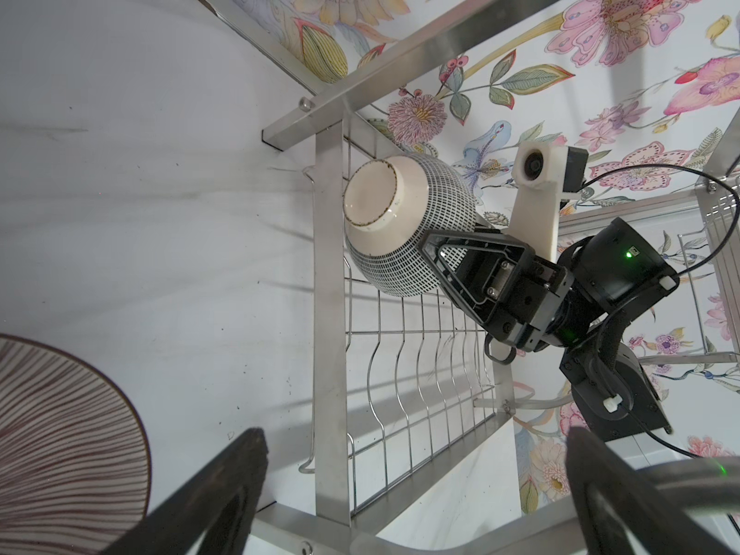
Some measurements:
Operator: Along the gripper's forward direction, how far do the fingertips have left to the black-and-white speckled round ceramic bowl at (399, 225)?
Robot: 5.4 in
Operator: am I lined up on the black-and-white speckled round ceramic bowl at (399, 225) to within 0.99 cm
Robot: No
